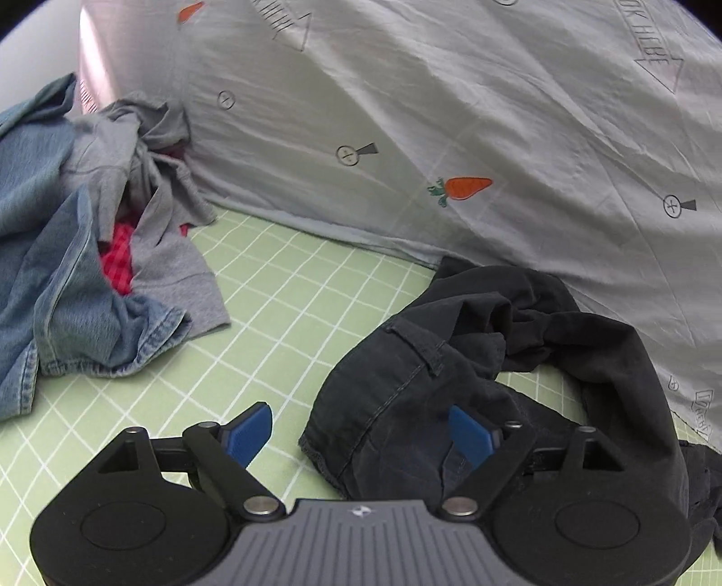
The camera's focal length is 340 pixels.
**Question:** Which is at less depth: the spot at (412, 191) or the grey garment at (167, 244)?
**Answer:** the grey garment at (167, 244)

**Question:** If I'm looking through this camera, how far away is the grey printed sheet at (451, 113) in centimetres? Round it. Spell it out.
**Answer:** twenty-eight centimetres

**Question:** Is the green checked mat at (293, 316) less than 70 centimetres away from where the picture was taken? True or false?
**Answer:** true

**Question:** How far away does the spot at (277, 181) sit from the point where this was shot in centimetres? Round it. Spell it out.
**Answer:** forty centimetres

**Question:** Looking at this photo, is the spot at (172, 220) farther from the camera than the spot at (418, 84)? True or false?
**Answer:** true

